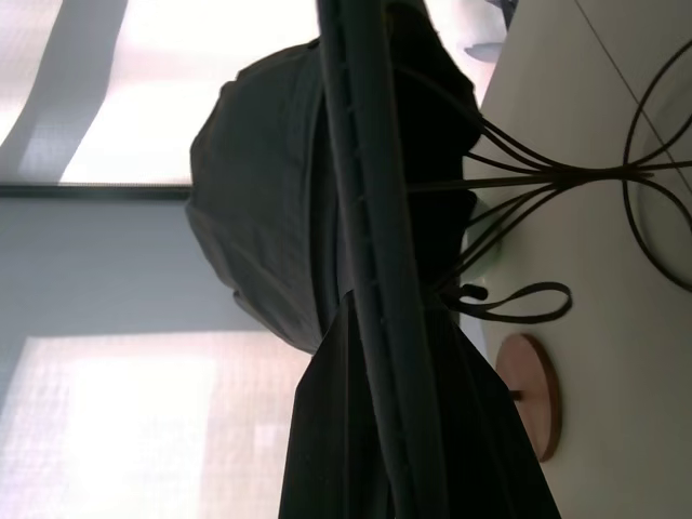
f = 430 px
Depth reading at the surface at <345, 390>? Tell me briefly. Depth: 7 cm.
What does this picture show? A dark fabric item with thin cords beside it sits near a round reddish-brown disc on a pale surface, with black gripper parts in front and bright light coming in at the left.
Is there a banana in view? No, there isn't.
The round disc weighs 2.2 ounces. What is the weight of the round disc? 2.2 ounces
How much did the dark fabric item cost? The photo can't tell me its price.
